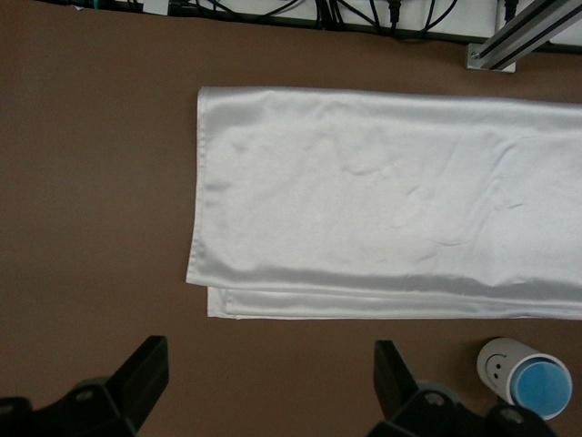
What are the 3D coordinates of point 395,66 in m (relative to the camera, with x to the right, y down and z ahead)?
(0.164, -0.252, 0.566)

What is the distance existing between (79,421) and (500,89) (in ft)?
2.23

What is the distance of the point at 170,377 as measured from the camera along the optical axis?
1.813 feet

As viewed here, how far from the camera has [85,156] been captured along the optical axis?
54.7 centimetres

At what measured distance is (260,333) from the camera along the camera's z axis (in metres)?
0.56

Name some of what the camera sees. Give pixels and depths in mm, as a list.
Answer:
- mug (502, 361): 519 mm
- cup (541, 387): 490 mm

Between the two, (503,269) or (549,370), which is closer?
(549,370)

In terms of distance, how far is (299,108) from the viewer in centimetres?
55.2

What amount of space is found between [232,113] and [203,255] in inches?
8.79

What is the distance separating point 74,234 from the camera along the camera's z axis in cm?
54.7

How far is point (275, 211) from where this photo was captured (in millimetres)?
555

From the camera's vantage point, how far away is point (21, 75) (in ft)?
1.78

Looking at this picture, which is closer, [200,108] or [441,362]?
[200,108]

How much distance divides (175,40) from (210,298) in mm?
410

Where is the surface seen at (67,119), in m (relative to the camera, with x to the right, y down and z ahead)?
(-0.353, -0.160, 0.546)

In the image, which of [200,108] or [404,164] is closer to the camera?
[200,108]

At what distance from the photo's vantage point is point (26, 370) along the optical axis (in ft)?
1.78

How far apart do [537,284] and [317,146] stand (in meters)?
0.42
